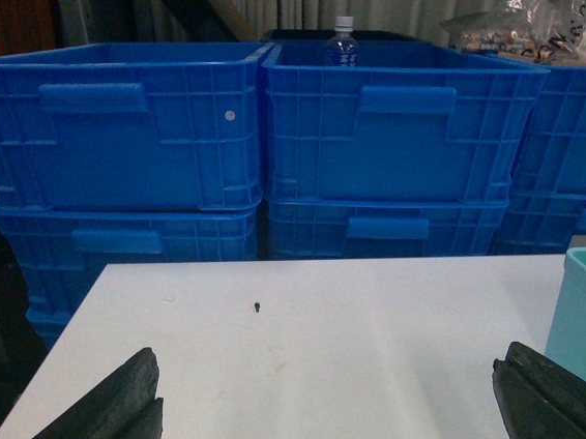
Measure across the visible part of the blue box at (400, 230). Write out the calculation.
Real size: about 29.3 cm
Opposite edges: (269, 230), (494, 230)
Size in pixels = 494 - 269 = 225 px
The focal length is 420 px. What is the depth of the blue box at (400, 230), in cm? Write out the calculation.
Depth = focal length * real size / size in pixels = 420 * 29.3 / 225 = 54.7 cm
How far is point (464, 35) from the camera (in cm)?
68.6
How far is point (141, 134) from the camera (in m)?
0.437
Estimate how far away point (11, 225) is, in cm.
49.2
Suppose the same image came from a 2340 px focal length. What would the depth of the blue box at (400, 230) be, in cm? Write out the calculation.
Depth = focal length * real size / size in pixels = 2340 * 29.3 / 225 = 304.7 cm
